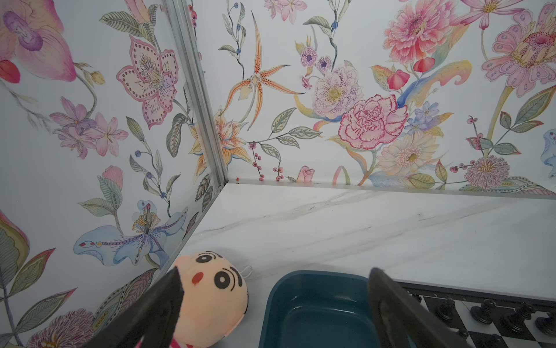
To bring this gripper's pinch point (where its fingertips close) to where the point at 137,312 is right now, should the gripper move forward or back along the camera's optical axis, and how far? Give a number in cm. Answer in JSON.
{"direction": "back", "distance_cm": 2.7}

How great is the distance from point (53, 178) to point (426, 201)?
27.38 inches

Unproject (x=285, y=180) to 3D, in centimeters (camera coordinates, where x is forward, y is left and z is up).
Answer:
(62.2, -3.2, -3.4)

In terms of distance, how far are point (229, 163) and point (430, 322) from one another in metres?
0.61

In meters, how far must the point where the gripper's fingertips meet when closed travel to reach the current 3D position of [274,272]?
0.29

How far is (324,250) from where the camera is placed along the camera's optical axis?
38.5 centimetres

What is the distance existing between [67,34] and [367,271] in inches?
22.33

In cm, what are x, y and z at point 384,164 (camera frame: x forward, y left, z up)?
(53.7, -30.1, 1.1)

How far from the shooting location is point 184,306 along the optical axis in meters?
0.24

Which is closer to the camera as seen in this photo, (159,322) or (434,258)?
(159,322)

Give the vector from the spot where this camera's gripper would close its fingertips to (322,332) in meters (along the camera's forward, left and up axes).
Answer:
(0.178, -0.067, -0.162)

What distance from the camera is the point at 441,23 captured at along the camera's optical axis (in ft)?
1.26

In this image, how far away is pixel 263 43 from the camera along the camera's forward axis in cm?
45.8

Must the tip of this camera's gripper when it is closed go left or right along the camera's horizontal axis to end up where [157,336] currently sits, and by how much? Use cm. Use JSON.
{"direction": "left", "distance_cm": 4.7}

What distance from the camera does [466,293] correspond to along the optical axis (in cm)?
28.4

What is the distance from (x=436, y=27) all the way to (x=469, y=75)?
0.401 ft

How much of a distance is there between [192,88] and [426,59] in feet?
1.79

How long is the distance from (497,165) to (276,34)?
616 millimetres

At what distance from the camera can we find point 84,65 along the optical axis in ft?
0.94

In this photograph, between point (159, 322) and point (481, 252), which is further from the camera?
point (481, 252)

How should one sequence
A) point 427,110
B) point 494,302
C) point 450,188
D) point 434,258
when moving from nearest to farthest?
point 494,302 < point 434,258 < point 427,110 < point 450,188

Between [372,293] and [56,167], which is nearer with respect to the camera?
[372,293]

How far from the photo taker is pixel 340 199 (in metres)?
0.51

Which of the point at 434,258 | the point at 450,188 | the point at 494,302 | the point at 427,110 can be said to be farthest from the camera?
the point at 450,188

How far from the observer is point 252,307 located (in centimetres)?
31.2

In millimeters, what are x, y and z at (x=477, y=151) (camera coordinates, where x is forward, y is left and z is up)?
(478, -496, 40)

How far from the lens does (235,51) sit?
47.6 centimetres
